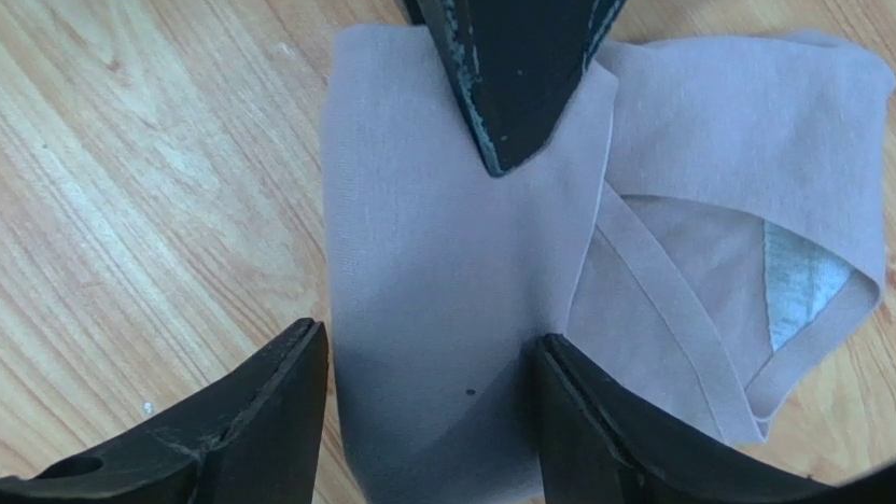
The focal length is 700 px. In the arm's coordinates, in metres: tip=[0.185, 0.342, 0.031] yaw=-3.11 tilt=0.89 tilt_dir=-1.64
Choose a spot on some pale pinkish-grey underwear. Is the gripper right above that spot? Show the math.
Pale pinkish-grey underwear: at (465, 275)
Where the gripper would land: (429, 351)
Error right in the picture: about 0.006 m
Error up in the picture: about 0.017 m
Picture right, in the arm's axes = (cos(yaw), sin(yaw)) = (cos(-3.11), sin(-3.11)) = (-1.000, -0.032)
Picture up, in the arm's axes = (-sin(yaw), cos(yaw)) = (0.032, -1.000)
Move = error right * picture right + error up * picture up = 0.006 * (-1.000, -0.032) + 0.017 * (0.032, -1.000) = (-0.005, -0.017) m
New position = tip + move = (0.185, 0.342) + (-0.005, -0.017) = (0.180, 0.325) m
Length of the move = sqrt((-0.005)^2 + (-0.017)^2) = 0.018 m
Lined up (within 0.02 m)? 0.018 < 0.02, so yes
